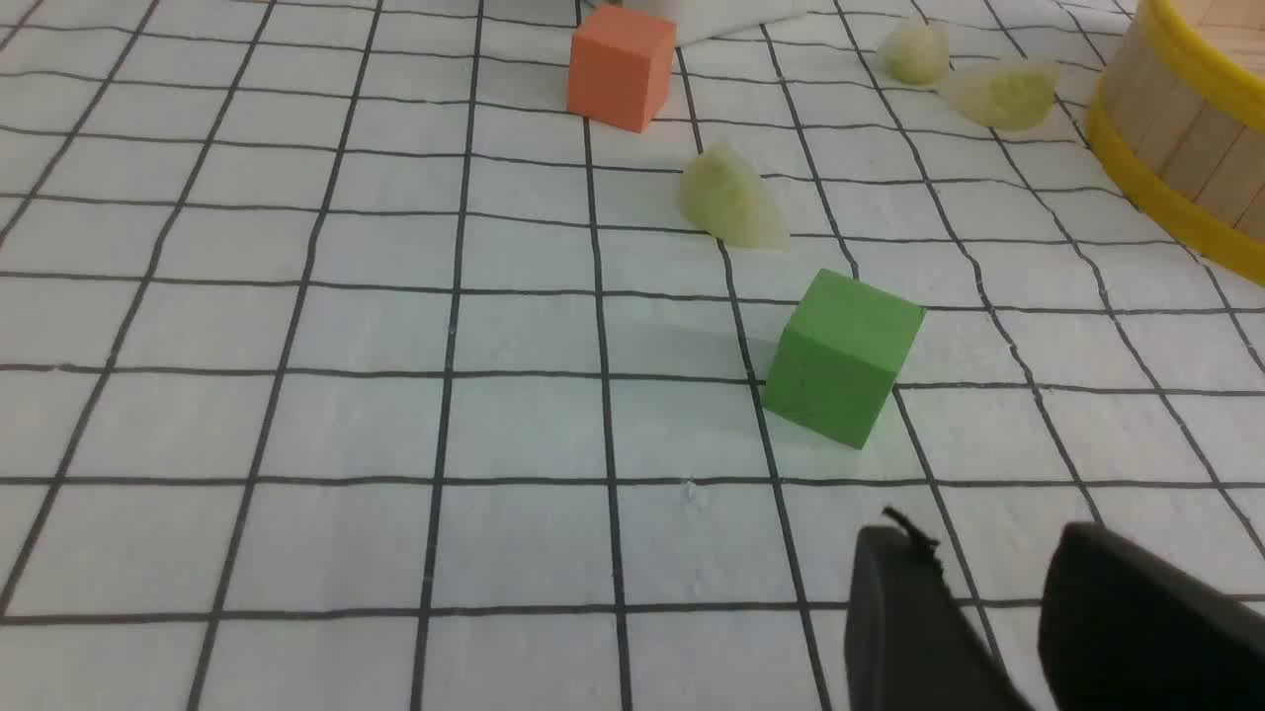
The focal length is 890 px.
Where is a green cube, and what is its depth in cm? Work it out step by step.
Position in the image: (840, 358)
Edges: (810, 429), (869, 285)
Size in pixels = √((869 - 810)² + (429 - 285)²) = 156 px
True size ≈ 4.7 cm
Distance = focal length · true size / size in pixels = 890 · 4.7 / 156 = 26.8 cm
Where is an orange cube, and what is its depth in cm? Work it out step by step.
Position in the image: (621, 67)
Edges: (571, 60), (670, 76)
Size in pixels = √((670 - 571)² + (76 - 60)²) = 100 px
True size ≈ 4.3 cm
Distance = focal length · true size / size in pixels = 890 · 4.3 / 100 = 38.3 cm
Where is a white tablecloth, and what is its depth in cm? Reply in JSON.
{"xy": [295, 415], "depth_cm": 25.4}
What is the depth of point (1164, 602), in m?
0.096
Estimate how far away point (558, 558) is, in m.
0.232
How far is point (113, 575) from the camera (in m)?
0.213
